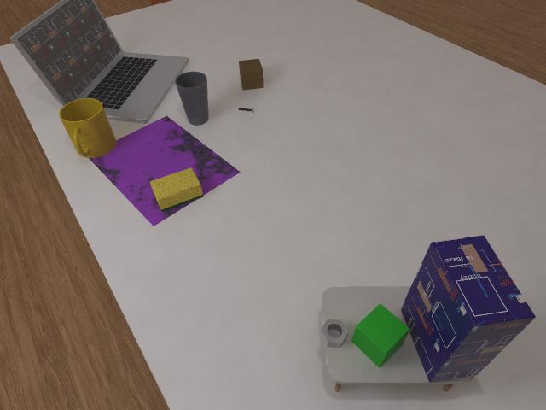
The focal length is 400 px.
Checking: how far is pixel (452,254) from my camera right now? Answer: about 0.440 m
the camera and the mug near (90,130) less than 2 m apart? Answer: yes
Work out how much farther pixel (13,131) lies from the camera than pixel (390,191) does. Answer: about 1.219 m
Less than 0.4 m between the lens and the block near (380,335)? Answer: no
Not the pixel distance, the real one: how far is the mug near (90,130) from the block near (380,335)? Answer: about 0.725 m
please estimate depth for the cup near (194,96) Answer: about 0.924 m
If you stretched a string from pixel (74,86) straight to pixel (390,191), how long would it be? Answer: about 0.847 m
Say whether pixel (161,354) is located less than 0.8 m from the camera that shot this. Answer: yes
